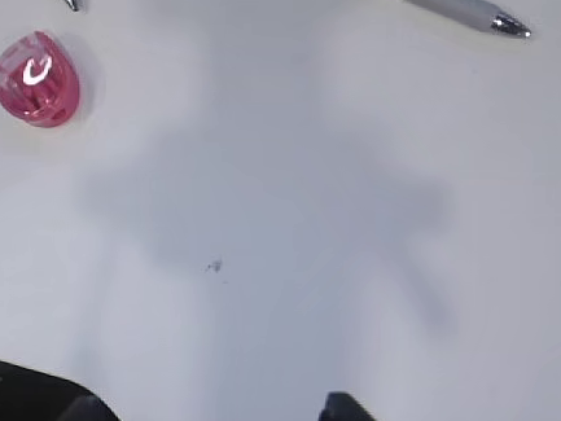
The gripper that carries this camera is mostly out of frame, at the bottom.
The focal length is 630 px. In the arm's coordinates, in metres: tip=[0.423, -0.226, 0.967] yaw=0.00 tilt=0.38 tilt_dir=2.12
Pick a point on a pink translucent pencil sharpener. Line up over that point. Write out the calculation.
Pink translucent pencil sharpener: pixel (35, 83)
Going straight down, the gripper lands at: (278, 295)
Offset right in the picture ≈ -0.112 m
Offset up in the picture ≈ 0.098 m
Picture right, in the arm's axes = (cos(yaw), sin(yaw)) = (cos(0.00), sin(0.00)) = (1.000, 0.000)
Picture up, in the arm's axes = (-sin(yaw), cos(yaw)) = (0.000, 1.000)
Move = offset right * picture right + offset up * picture up = -0.112 * (1.000, 0.000) + 0.098 * (0.000, 1.000) = (-0.112, 0.098) m
Target = tip + move = (0.423, -0.226) + (-0.112, 0.098) = (0.311, -0.128) m
Distance to move = sqrt((-0.112)^2 + 0.098^2) = 0.149 m
Lined up to begin with (within 0.02 m)? 0.149 >= 0.02, so no
